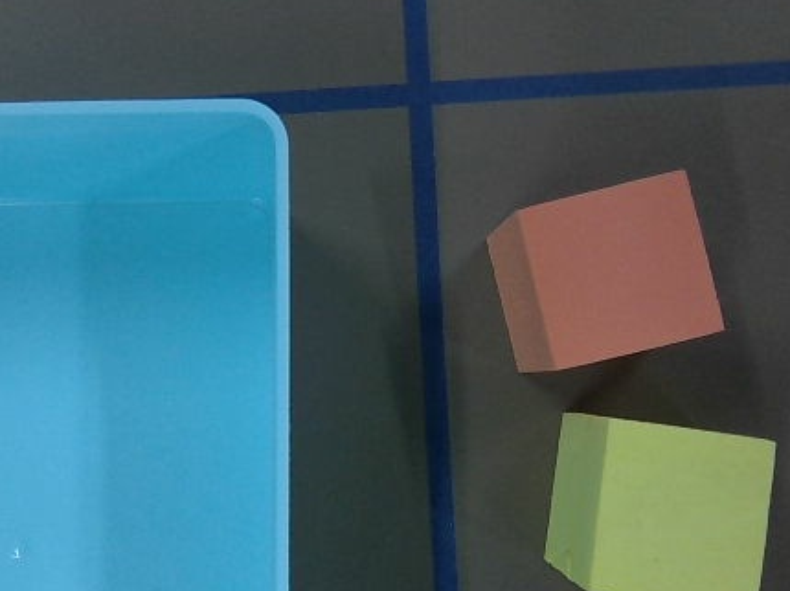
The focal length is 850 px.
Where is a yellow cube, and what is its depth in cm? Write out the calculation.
Location: (664, 512)
Endpoints: (549, 499), (766, 530)
Span in pixels = sqrt((766 - 549)^2 + (530 - 499)^2) = 219 px
Actual span: about 8.1 cm
Distance from the camera = focal length * actual span / span in pixels = 850 * 8.1 / 219 = 31.4 cm
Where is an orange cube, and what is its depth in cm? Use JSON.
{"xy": [607, 270], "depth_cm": 30.8}
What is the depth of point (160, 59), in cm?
37.1
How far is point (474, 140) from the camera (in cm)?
36.6
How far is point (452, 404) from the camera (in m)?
0.36
